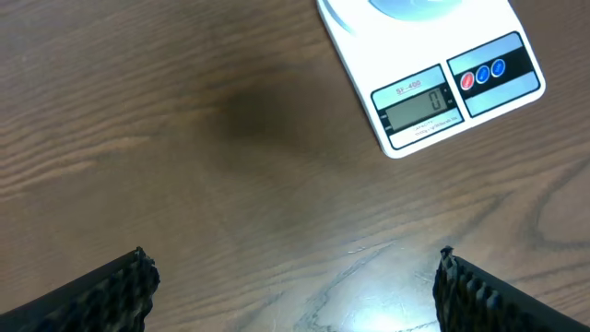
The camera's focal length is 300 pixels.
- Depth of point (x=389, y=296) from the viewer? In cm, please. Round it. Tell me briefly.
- Around 26 cm.
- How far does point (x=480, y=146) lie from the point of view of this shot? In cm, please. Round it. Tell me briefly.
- 27 cm, roughly.
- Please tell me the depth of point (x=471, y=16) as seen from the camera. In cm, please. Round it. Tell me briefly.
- Its depth is about 26 cm.
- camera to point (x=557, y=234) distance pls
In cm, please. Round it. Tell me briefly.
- It's 26 cm away.
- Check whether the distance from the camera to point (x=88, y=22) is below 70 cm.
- yes
